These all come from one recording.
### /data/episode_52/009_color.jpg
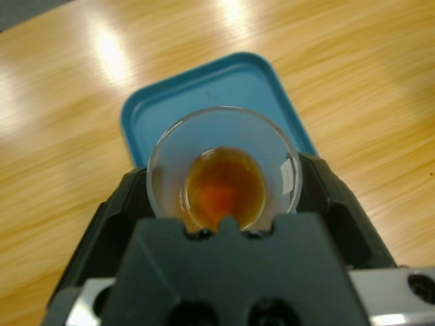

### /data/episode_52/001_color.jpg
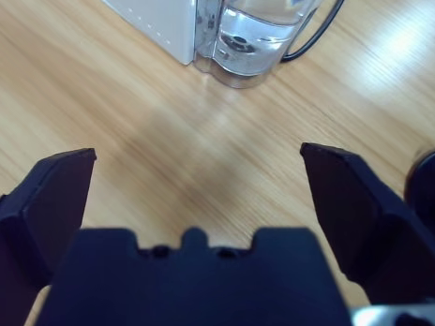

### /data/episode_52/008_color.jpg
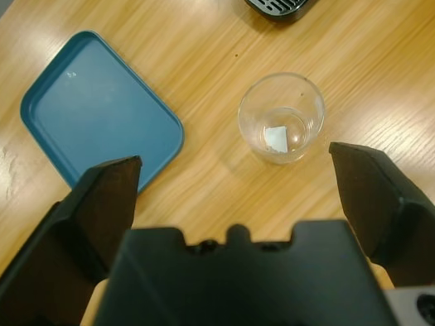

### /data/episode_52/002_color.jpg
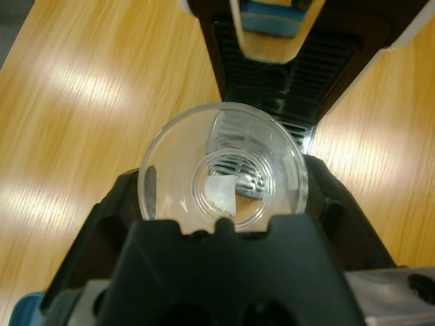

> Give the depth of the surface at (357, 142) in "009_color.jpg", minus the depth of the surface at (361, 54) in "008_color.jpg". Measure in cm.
-5.8 centimeters.
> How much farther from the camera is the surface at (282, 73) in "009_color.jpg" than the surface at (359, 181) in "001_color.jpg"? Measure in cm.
13.7 centimeters.
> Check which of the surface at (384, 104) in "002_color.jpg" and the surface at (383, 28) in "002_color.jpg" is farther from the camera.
The surface at (384, 104) in "002_color.jpg".
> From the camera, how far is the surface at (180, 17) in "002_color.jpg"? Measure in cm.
About 23.1 centimeters.
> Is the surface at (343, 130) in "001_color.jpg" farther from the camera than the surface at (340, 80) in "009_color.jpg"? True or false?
True.
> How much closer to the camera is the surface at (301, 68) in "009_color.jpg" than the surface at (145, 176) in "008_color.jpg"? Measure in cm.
10.3 centimeters.
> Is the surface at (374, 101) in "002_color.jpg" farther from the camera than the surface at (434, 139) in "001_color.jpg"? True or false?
False.
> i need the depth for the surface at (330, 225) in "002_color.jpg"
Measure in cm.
About 8.3 centimeters.
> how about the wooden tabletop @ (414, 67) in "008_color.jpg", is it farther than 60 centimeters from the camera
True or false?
False.
